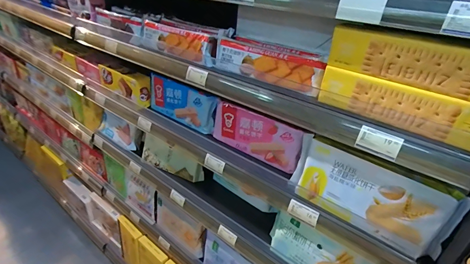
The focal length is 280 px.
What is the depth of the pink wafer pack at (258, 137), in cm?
74.2
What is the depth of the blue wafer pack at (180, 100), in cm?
87.7
